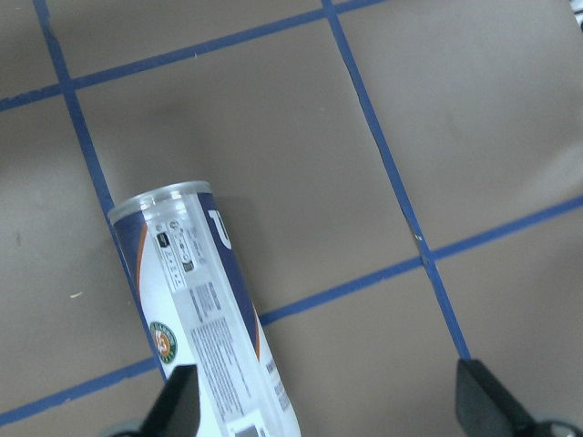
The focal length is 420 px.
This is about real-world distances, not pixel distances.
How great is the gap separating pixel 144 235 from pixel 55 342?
14.3cm

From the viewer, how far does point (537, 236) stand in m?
0.423

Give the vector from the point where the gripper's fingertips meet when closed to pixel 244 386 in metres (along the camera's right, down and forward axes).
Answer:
(-0.048, 0.065, 0.152)

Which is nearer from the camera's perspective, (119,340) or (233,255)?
(233,255)

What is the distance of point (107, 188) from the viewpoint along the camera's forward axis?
38.5 centimetres

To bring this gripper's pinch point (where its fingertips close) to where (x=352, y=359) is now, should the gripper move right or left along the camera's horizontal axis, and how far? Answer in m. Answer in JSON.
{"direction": "right", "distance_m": 0.044}

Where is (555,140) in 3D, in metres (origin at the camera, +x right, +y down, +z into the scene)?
(0.272, -0.082, 0.437)

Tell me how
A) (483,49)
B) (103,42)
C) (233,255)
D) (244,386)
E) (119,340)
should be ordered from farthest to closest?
(483,49)
(103,42)
(119,340)
(233,255)
(244,386)

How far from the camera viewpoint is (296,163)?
406 millimetres

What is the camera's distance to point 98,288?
1.232 ft

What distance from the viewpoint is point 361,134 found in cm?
41.6

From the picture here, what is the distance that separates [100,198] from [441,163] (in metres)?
0.327

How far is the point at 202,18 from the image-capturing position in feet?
1.353

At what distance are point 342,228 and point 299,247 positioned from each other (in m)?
0.045

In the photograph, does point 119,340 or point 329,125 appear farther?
point 329,125

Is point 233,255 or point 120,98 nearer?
point 233,255

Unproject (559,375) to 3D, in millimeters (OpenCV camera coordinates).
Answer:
(261, 152, 411)

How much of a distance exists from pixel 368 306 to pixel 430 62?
0.255m

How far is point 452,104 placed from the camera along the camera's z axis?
43.0 cm

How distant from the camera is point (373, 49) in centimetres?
42.7

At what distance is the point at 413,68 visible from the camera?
0.429 metres

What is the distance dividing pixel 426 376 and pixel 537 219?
0.633 feet

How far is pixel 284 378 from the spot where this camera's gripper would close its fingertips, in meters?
0.240

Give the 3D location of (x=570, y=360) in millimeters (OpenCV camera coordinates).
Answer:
(273, 139, 413)

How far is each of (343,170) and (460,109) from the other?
0.139 metres

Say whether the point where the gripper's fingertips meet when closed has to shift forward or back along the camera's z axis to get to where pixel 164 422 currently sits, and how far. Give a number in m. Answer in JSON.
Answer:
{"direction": "back", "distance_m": 0.050}

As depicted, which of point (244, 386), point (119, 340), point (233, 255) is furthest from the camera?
point (119, 340)
